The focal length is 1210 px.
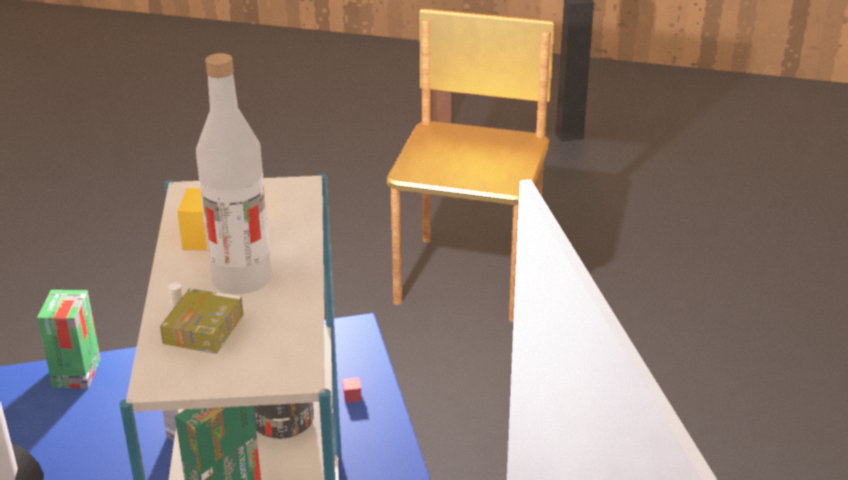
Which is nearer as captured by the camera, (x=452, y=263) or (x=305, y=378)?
(x=305, y=378)

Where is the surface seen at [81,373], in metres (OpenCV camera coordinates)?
(-0.620, 0.242, 2.193)

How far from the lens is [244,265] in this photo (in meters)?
1.487

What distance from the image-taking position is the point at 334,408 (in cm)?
198.6

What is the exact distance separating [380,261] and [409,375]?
0.617 m

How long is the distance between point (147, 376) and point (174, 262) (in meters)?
0.232

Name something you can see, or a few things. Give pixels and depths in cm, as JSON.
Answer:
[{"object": "cap", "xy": [175, 293], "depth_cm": 147.1}, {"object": "block", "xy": [352, 390], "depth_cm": 216.2}]

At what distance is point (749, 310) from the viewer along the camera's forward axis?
3.868m

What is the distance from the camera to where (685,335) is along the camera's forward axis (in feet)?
12.335

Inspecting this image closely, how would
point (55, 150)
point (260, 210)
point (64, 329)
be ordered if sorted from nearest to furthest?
point (260, 210), point (64, 329), point (55, 150)

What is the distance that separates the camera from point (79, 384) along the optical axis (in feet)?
7.240

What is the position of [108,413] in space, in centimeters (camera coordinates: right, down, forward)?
(-56.1, 30.9, 215.4)

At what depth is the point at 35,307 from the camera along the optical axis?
3.897 meters

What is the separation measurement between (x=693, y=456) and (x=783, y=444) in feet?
5.862

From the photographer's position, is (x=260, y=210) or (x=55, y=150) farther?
(x=55, y=150)

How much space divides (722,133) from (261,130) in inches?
73.35

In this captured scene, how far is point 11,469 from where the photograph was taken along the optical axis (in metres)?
1.803

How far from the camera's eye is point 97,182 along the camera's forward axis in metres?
4.568
